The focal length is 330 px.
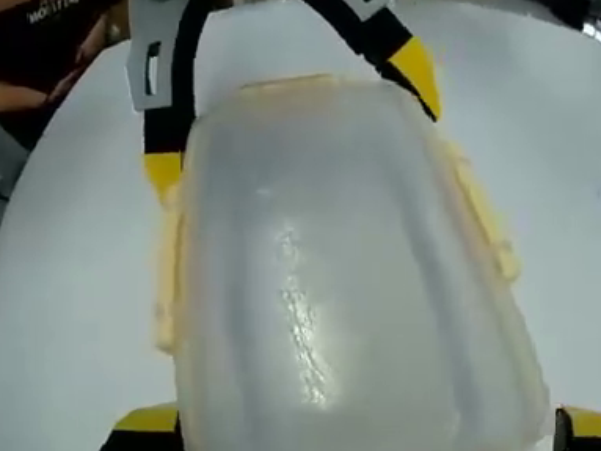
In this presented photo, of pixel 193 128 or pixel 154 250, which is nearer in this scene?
pixel 193 128

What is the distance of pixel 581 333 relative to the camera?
0.441 ft

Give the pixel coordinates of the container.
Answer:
(324, 307)

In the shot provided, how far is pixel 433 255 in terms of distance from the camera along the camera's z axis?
3.77 inches

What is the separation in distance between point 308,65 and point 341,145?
0.715ft

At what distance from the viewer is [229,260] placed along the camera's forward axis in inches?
4.28

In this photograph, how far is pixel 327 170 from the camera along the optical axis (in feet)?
0.402

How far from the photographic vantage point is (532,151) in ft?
0.720

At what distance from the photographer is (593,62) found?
1.174 feet

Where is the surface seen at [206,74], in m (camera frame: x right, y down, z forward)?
(-0.105, -0.159, 0.318)

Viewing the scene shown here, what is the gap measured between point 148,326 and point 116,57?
447 mm

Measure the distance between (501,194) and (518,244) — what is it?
0.041 meters

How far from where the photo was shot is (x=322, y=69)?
298mm

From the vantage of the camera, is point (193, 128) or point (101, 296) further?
point (101, 296)

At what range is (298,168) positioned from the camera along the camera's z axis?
12.6cm

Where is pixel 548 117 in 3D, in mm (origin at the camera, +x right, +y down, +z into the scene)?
(234, -117, 248)

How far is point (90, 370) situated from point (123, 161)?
0.169m

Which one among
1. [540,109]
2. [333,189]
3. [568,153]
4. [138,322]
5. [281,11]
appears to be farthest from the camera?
[281,11]
